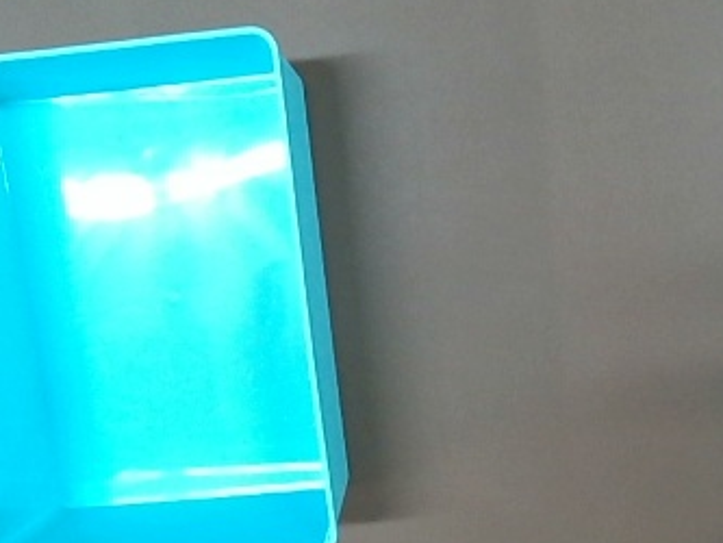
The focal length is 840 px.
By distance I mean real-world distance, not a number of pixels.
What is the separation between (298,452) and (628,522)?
248 mm

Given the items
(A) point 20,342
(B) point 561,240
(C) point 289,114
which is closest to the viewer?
(C) point 289,114

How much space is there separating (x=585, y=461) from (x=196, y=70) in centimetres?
37.9

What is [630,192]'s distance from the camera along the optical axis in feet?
1.858

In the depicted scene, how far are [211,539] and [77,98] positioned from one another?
318mm

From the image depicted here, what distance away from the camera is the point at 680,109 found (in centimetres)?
55.6

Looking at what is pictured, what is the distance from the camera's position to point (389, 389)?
1.991 ft

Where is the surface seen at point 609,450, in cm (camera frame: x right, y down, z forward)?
(17.9, 12.9, 58.5)

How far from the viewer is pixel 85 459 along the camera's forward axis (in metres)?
0.649

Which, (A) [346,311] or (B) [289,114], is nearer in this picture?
(B) [289,114]

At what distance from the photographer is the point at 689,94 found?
0.554 m

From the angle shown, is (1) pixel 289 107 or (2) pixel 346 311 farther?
(2) pixel 346 311

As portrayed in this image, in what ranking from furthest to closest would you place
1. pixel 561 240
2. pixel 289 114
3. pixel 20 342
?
pixel 20 342 → pixel 561 240 → pixel 289 114

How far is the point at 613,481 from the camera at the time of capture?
1.924 feet

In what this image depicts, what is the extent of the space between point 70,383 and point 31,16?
0.258m

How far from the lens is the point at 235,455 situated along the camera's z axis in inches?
24.82

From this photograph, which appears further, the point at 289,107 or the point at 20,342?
the point at 20,342

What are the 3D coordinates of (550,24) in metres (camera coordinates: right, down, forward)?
(0.128, -0.166, 0.565)

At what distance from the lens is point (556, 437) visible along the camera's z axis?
0.590 metres

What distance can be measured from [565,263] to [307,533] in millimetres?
252

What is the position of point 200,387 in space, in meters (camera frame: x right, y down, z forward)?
(-0.115, 0.086, 0.630)

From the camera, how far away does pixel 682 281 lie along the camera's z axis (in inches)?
22.27

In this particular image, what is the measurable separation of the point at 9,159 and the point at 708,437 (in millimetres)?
536
